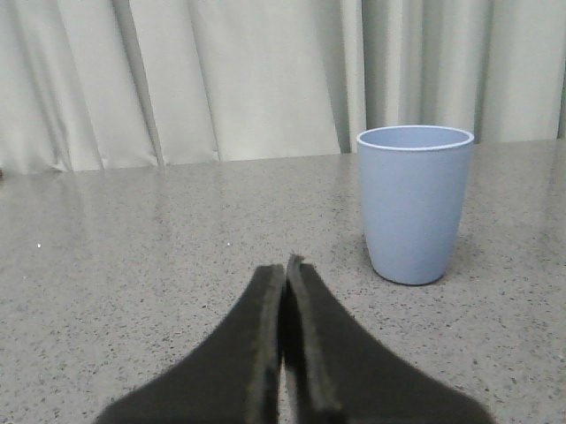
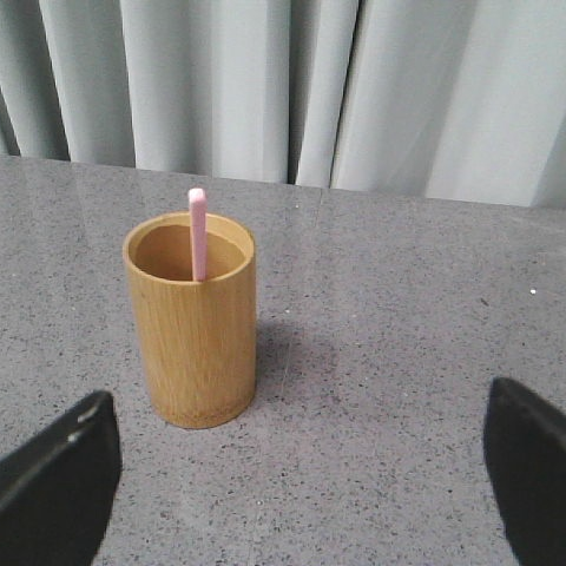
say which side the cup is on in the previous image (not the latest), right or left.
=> Right.
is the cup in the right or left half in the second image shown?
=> Left.
